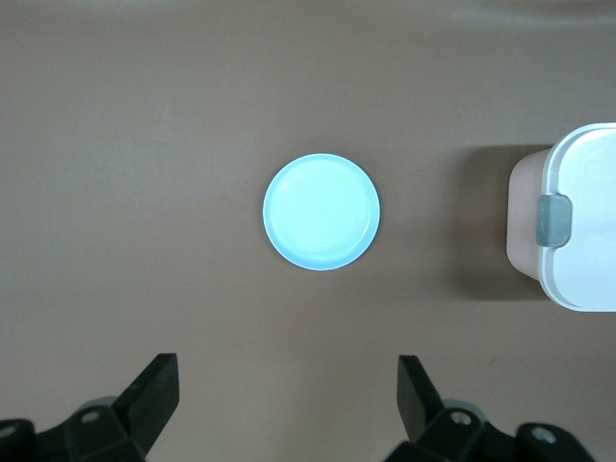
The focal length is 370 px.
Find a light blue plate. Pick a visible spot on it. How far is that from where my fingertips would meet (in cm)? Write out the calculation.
Where the fingertips would meet: at (287, 376), depth ~ 16.4 cm
Light blue plate: at (321, 209), depth ~ 60.0 cm
Ahead = object depth - fingertip depth = 60.0 - 16.4 = 43.6 cm
Right of the fingertips ~ 2.8 cm
Down from the fingertips ~ -10.4 cm
Distance = sqrt(ahead**2 + right**2 + down**2) = sqrt(43.6**2 + 2.8**2 + (-10.4)**2) = 44.9 cm
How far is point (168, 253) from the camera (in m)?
0.62
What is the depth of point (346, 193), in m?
0.60
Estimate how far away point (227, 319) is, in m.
0.63
